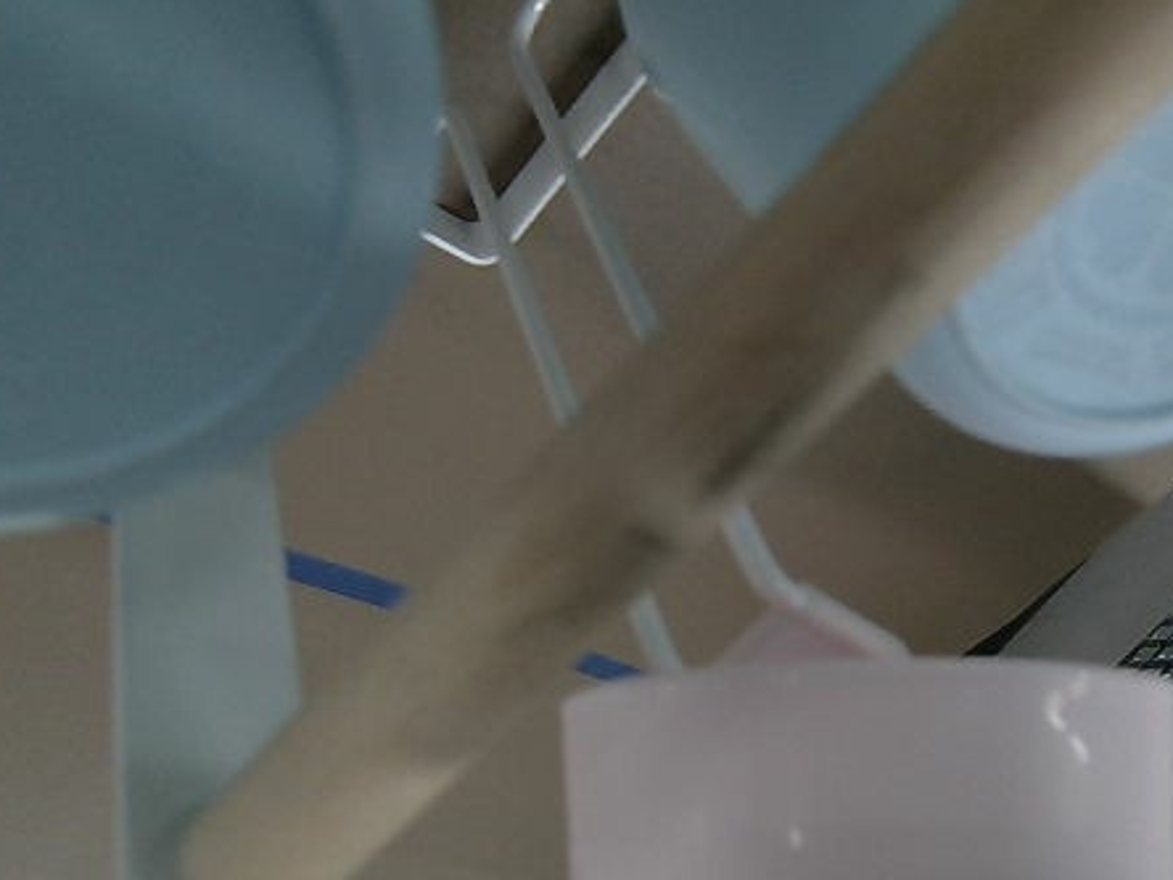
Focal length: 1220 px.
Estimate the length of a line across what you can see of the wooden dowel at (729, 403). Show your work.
Physical size ≈ 1.2 cm
Opposite edges: (663, 334), (783, 460)
Size in pixels = sqrt((783 - 663)^2 + (460 - 334)^2) = 174 px
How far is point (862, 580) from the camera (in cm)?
40.1
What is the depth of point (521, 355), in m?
0.289
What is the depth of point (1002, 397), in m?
0.112
